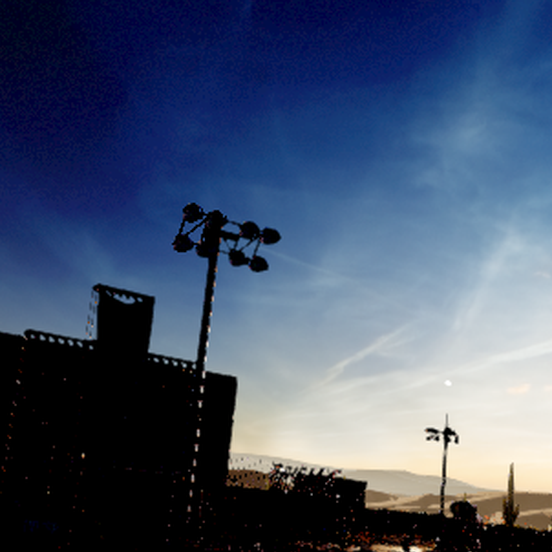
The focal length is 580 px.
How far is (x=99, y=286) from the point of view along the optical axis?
3896 cm

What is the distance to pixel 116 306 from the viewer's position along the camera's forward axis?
38.9 meters

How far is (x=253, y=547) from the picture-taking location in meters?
34.7

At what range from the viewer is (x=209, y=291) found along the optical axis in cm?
1631

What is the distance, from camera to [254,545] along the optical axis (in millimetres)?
34827
